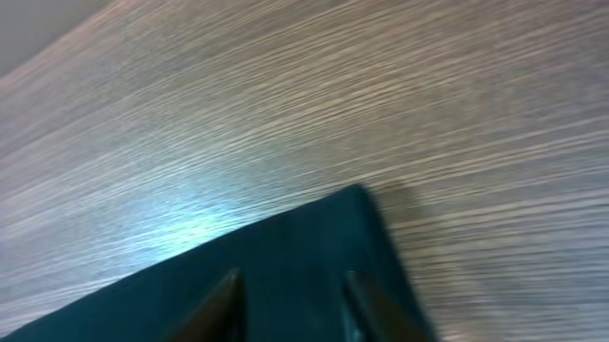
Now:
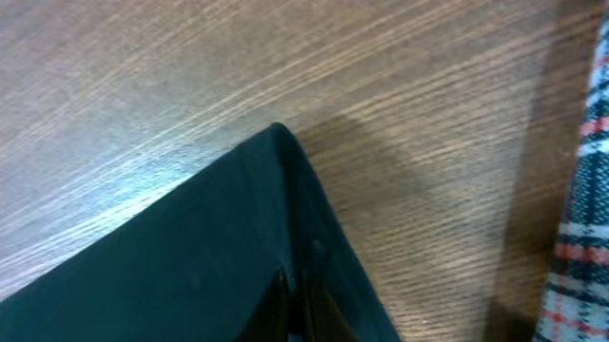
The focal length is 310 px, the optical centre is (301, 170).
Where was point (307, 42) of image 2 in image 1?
[454, 139]
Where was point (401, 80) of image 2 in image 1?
[550, 190]
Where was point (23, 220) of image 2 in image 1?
[141, 245]
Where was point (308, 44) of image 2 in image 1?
[455, 140]
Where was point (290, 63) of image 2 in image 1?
[434, 154]
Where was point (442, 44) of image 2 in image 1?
[600, 165]
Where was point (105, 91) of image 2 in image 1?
[243, 146]
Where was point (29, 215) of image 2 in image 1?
[148, 241]
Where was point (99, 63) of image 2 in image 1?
[242, 120]
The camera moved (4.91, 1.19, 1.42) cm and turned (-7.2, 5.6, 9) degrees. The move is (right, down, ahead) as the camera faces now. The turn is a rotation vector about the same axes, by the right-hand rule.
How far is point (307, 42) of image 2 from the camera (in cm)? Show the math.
Same point in image 1: (454, 139)
Lens distortion: small
Without the rotation = (454, 139) rotated by (7.2, -5.6, -9) degrees = (412, 80)
Disparity in x = 412 - 307 = 105 px
Pixels from centre = 412 - 301 = 111 px
Depth = (focal length × move right - pixels from centre × move ahead) / disparity = (310 × 4.91 - 111 × 1.42) / 105 = (1522.1 - 157.62) / 105 = 1364.48 / 105 = 13.0 cm
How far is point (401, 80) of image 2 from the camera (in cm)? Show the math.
Same point in image 1: (550, 190)
Lens distortion: small
Without the rotation = (550, 190) rotated by (7.2, -5.6, -9) degrees = (502, 117)
Disparity in x = 502 - 401 = 101 px
Pixels from centre = 502 - 301 = 201 px
Depth = (focal length × move right - pixels from centre × move ahead) / disparity = (310 × 4.91 - 201 × 1.42) / 101 = (1522.1 - 285.42) / 101 = 1236.68 / 101 = 12.2 cm
